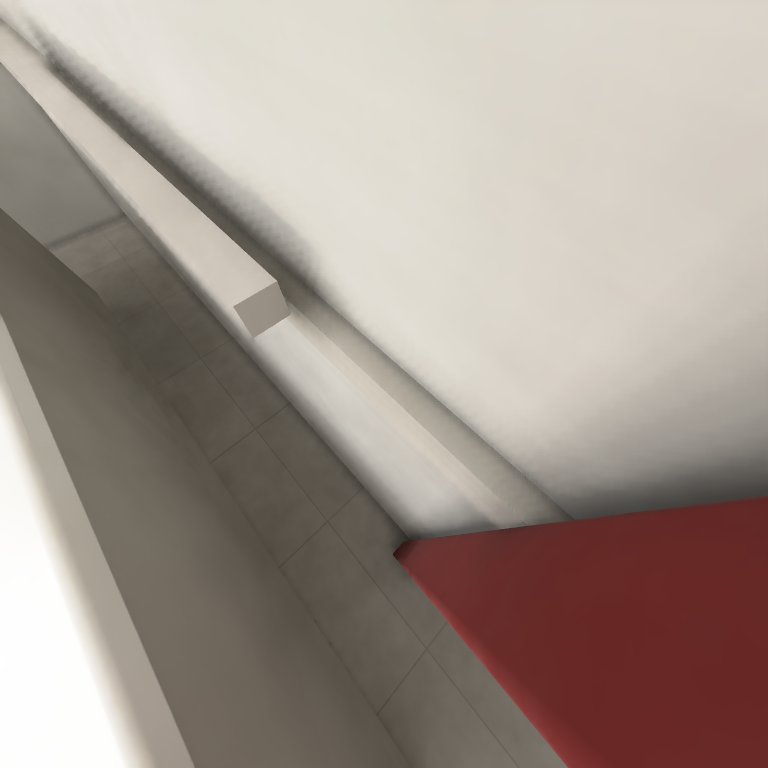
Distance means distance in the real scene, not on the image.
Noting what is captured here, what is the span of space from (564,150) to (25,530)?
1.781 ft

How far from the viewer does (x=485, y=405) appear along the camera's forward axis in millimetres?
149

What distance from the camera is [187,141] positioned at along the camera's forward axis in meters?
0.233

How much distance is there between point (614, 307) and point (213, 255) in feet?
0.705

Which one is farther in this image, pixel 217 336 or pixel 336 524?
pixel 217 336

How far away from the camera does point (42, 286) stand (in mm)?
961

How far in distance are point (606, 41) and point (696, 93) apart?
0.017 metres

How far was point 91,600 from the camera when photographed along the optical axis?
30.1 cm

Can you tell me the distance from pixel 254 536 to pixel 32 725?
78.6 centimetres

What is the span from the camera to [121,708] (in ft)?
0.849

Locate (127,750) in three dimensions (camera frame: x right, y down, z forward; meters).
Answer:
(-0.213, 0.304, 0.245)

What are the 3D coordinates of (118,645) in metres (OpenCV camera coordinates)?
(-0.262, 0.258, 0.291)

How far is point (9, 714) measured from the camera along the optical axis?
253 millimetres

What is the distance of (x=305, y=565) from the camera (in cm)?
103.0

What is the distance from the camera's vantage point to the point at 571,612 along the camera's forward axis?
0.238 feet

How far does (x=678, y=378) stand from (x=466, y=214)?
0.238 feet

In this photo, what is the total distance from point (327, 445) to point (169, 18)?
3.877 ft

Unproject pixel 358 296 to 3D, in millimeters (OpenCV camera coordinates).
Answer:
(-15, -53, 179)

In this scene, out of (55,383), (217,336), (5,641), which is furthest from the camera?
(217,336)

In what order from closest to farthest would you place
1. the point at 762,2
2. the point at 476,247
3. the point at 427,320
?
the point at 762,2, the point at 476,247, the point at 427,320

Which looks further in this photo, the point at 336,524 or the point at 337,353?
the point at 336,524

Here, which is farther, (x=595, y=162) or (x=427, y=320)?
(x=427, y=320)

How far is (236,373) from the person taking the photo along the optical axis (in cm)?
140.2
